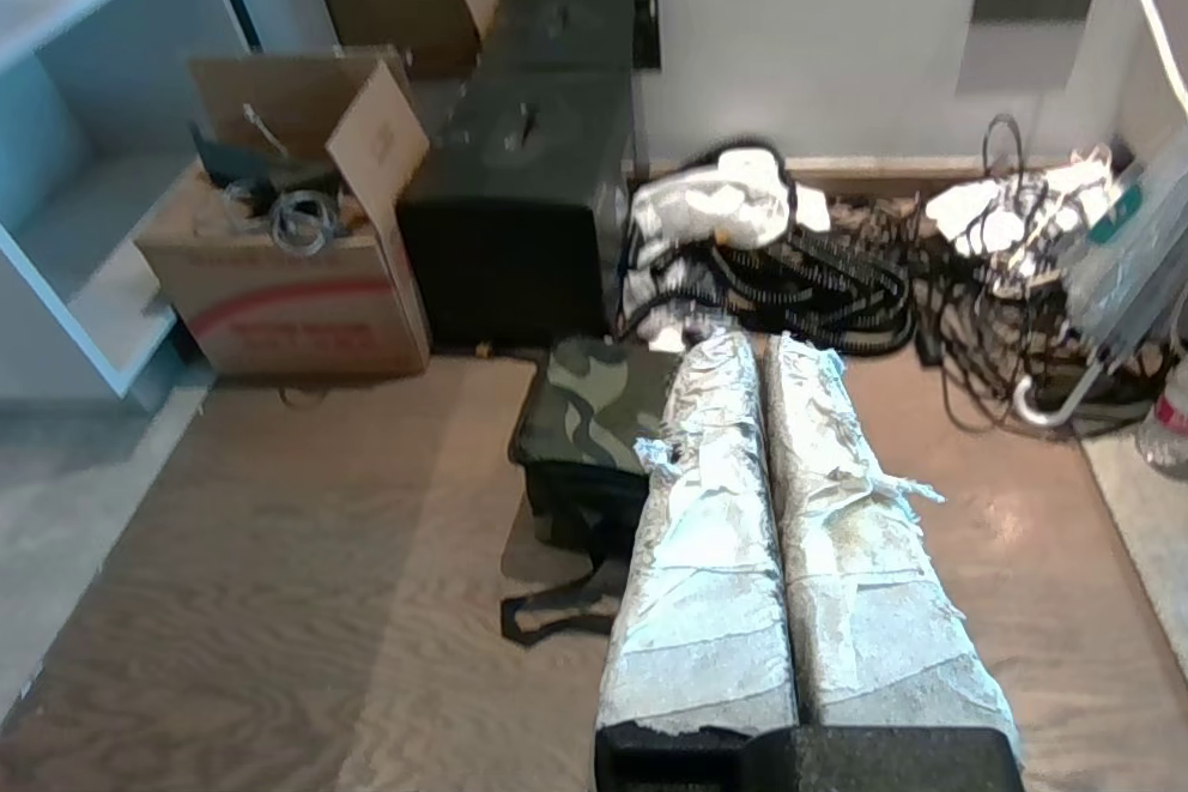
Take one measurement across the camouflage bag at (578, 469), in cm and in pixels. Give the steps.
Actual size: about 33.2 cm
Endpoints: (536, 643), (609, 342)
Apparent size = sqrt((609 - 536)^2 + (643 - 342)^2) = 310 px
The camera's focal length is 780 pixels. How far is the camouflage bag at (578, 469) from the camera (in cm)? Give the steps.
Depth = focal length * actual size / apparent size = 780 * 33.2 / 310 = 83.5 cm
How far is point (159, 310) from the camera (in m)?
1.010
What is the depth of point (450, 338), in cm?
111.2
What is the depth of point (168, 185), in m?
1.216
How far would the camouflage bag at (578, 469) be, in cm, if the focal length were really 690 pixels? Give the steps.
Depth = focal length * actual size / apparent size = 690 * 33.2 / 310 = 73.9 cm
